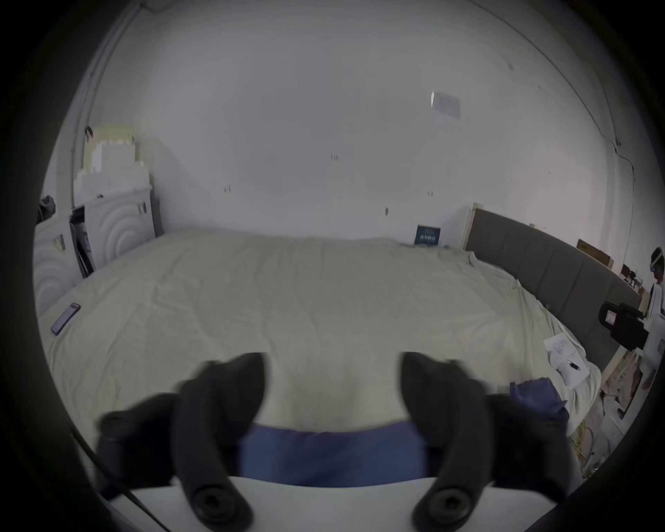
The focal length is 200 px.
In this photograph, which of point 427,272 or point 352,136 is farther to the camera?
point 352,136

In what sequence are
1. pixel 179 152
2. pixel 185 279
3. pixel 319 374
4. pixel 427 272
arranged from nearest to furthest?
pixel 319 374 < pixel 185 279 < pixel 427 272 < pixel 179 152

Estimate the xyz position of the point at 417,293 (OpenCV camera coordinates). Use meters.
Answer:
(0.275, 0.088, 0.598)

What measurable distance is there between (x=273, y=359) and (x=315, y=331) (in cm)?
11.6

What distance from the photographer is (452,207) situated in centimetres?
110.5

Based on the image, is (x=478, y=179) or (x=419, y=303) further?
(x=478, y=179)

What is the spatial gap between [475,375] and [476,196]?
124.5cm

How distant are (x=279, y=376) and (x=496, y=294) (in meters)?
0.80

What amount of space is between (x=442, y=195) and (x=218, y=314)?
130.9cm

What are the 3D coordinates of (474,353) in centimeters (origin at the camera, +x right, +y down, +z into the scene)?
(34.4, 21.2, 36.8)

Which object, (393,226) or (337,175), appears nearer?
(337,175)

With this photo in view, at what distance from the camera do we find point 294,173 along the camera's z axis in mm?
1021

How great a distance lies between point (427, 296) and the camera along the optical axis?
58.6cm

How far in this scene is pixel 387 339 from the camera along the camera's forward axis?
1.364 ft

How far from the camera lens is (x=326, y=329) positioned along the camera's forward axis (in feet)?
1.42

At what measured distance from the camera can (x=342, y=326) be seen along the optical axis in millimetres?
448

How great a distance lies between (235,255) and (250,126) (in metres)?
0.79

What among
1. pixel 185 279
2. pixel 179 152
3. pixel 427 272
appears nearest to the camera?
pixel 185 279

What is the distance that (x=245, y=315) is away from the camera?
43.9 cm

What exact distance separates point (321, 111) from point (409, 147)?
54.3 cm

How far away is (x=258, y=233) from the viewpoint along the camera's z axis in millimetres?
1158

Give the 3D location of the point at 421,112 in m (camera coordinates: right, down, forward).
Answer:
(0.526, -0.919, 0.857)

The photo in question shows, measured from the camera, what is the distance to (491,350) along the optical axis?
0.37 m
